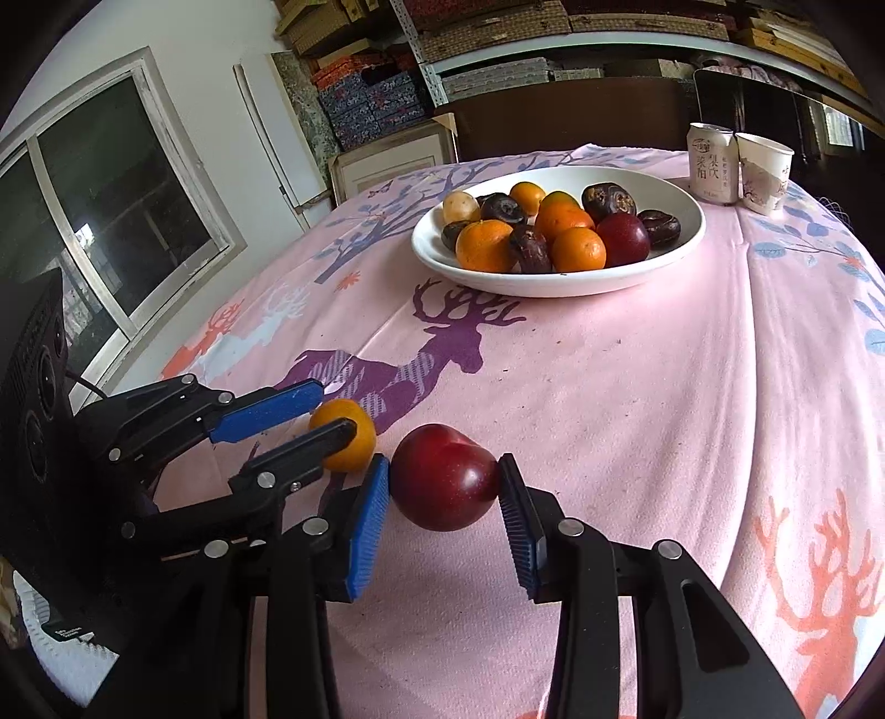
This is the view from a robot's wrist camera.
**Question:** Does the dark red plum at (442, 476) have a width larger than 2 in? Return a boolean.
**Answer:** False

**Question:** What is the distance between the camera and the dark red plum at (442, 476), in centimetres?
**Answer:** 10.7 cm or so.

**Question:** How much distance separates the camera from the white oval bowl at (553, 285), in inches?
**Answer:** The depth is 7.2 in.

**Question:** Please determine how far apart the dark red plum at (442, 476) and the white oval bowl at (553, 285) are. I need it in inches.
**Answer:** approx 5.1 in

